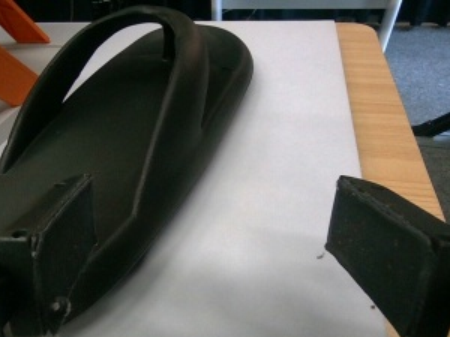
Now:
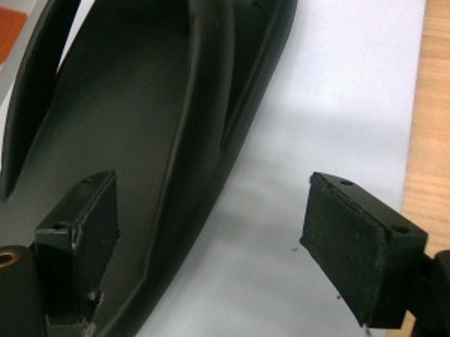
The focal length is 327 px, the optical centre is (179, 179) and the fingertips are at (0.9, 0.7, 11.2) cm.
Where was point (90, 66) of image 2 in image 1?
[91, 101]
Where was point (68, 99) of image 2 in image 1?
[65, 123]
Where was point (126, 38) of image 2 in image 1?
[122, 87]
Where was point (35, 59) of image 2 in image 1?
[49, 77]
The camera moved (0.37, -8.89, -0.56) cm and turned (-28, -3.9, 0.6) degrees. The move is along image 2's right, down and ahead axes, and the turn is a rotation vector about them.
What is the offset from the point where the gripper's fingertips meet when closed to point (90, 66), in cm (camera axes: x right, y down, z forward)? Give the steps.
In image 1: (91, 101)
Lens distortion: small
With the camera's turn undone = (91, 101) rotated by (28, 3.9, -0.6) degrees = (91, -104)
Disparity in y = -104 − 66 = -170 px
Pixels from centre = -104 − 179 = -283 px
Depth = (focal length × move down − pixels from centre × move ahead) ÷ disparity = (327 × (-8.89) − (-283) × (-0.56)) ÷ (-170) = (-2907.03 − 158.48) ÷ (-170) = -3065.51 ÷ (-170) = 18.0 cm
Right of the camera = (x − centre x) × depth ÷ focal length = (90 − 179) × 18.0 ÷ 327 = -4.9 cm
Down from the camera = (y − centre y) × depth ÷ focal length = (66 − 179) × 18.0 ÷ 327 = -6.2 cm
Offset = (right, down, depth) − fingertips = (-4.9, -6.2, 18.0) − (0.9, 0.7, 11.2) = (-5.8, -6.9, 6.8) cm
If I closed now, would that point be between the fingertips? no
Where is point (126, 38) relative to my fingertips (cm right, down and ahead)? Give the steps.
In image 1: (122, 87)
Lens distortion: small
With the camera's turn undone = (122, 87) rotated by (28, 3.9, -0.6) degrees = (128, -130)
Disparity in y = -130 − 38 = -168 px
Pixels from centre = -130 − 179 = -309 px
Depth = (focal length × move down − pixels from centre × move ahead) ÷ disparity = (327 × (-8.89) − (-309) × (-0.56)) ÷ (-168) = (-2907.03 − 173.04) ÷ (-168) = -3080.07 ÷ (-168) = 18.3 cm
Right of the camera = (x − centre x) × depth ÷ focal length = (126 − 179) × 18.3 ÷ 327 = -3.0 cm
Down from the camera = (y − centre y) × depth ÷ focal length = (38 − 179) × 18.3 ÷ 327 = -7.9 cm
Offset = (right, down, depth) − fingertips = (-3.0, -7.9, 18.3) − (0.9, 0.7, 11.2) = (-3.9, -8.6, 7.1) cm
If I closed now, would that point be between the fingertips? no
